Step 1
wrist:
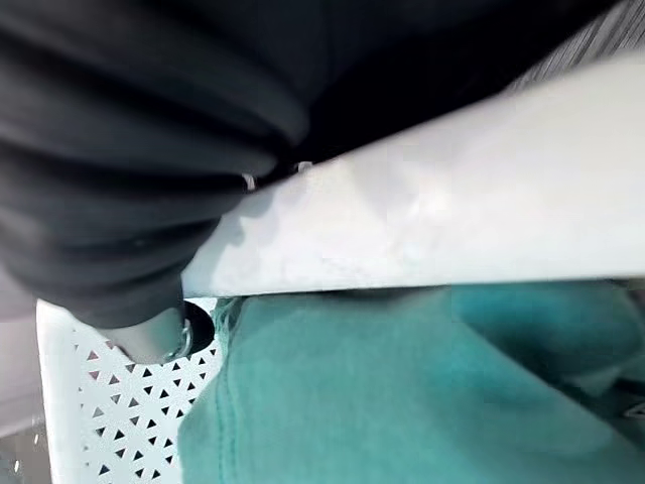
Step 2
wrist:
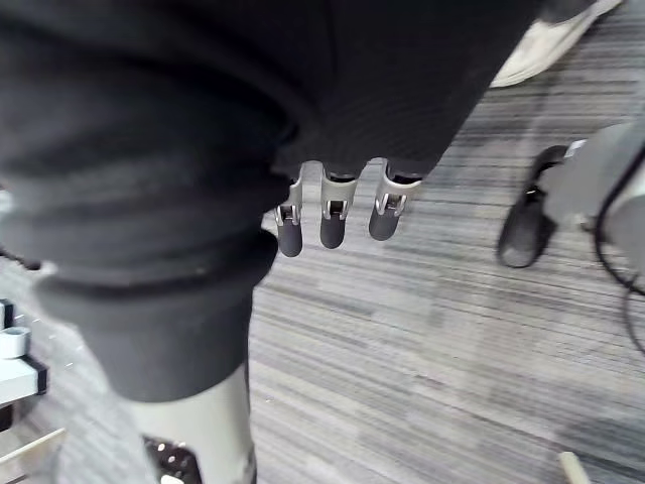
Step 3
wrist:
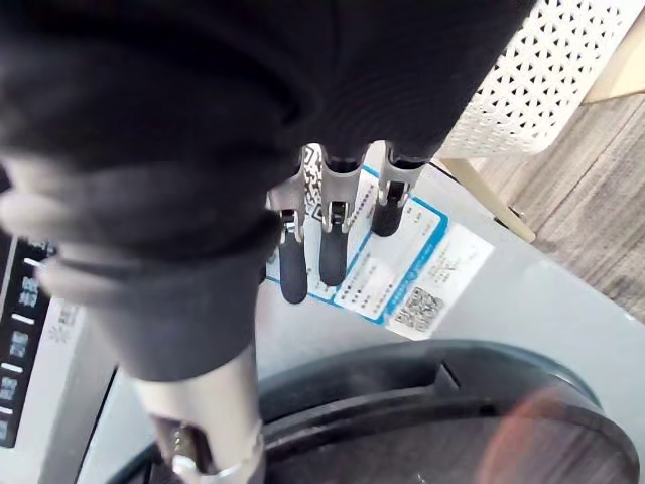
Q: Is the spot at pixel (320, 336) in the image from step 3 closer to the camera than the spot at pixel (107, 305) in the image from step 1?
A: no
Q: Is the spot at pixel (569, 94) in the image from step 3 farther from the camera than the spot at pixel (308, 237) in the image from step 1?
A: yes
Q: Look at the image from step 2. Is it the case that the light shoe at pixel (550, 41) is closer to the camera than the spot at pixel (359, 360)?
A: yes
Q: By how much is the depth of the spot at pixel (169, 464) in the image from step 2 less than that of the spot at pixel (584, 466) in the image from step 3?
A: 14.4 cm
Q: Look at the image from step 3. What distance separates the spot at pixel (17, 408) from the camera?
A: 13.4 cm
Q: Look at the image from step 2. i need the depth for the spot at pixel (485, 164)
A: 52.2 cm
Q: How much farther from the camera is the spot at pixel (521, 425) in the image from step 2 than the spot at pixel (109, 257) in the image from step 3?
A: 48.7 cm
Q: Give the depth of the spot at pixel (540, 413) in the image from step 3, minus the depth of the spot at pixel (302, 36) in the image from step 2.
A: 14.0 cm
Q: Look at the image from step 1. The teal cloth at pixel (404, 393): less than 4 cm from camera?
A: no
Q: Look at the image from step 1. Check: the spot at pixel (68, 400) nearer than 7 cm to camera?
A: no
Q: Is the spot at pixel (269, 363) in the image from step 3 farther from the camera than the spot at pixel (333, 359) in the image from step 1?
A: yes
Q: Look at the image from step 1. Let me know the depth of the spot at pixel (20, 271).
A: 5.5 cm
